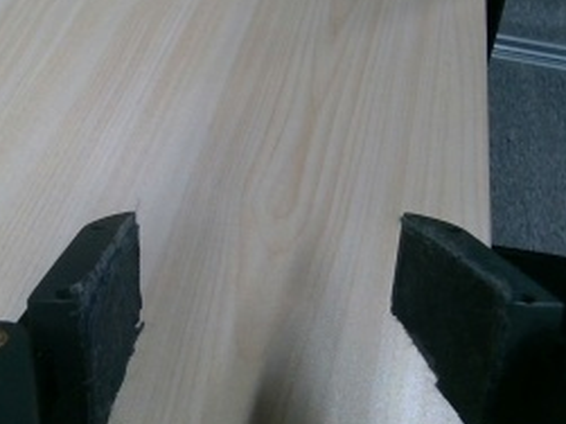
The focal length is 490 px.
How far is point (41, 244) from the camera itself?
6.14 inches

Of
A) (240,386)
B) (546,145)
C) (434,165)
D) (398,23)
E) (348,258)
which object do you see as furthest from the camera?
(546,145)

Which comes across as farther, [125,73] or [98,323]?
[125,73]

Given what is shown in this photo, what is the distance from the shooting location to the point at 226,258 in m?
0.160

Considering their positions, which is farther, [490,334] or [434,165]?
[434,165]

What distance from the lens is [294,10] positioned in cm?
23.6

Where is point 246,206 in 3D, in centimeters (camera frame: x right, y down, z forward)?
(-1.3, -0.2, 17.2)

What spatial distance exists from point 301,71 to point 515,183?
930mm

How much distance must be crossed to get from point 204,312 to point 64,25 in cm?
15.6

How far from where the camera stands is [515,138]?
1.097 metres

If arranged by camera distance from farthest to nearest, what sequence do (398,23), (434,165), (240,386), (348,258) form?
(398,23) > (434,165) > (348,258) > (240,386)

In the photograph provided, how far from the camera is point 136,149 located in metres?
0.182

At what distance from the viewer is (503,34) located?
1.287 m

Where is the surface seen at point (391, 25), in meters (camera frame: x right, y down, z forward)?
(0.049, -0.086, 0.235)

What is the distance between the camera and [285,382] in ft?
0.462

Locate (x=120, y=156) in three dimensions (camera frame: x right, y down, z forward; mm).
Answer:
(-62, -21, 179)

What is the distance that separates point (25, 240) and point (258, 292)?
0.081m

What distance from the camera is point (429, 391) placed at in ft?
0.471

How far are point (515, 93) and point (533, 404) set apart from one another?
1.232 metres

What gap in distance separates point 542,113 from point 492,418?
1.214 metres

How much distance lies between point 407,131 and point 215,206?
0.270 feet

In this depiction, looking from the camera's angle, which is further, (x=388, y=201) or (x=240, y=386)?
(x=388, y=201)

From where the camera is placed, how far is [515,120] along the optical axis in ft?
3.689
